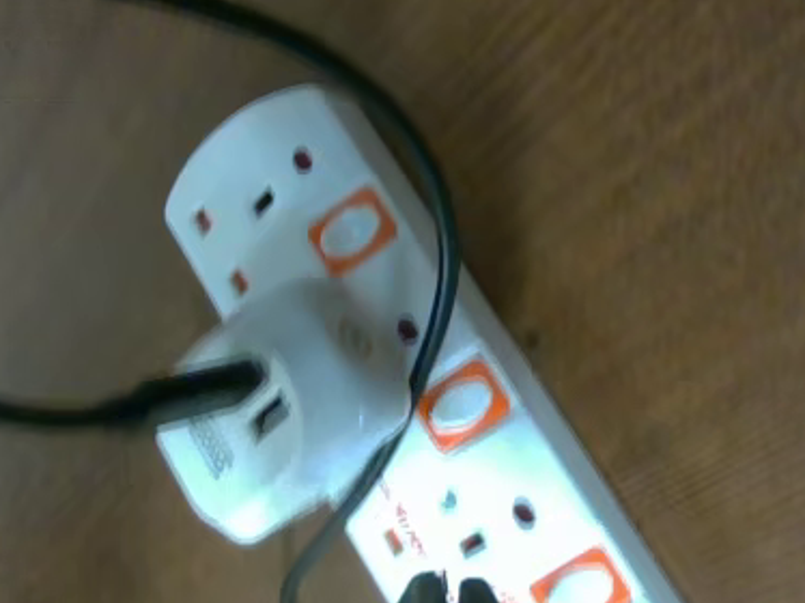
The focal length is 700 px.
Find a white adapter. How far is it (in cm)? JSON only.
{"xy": [263, 459], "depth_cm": 16.2}
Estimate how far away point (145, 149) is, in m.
0.25
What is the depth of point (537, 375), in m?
0.19
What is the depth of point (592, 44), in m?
0.17
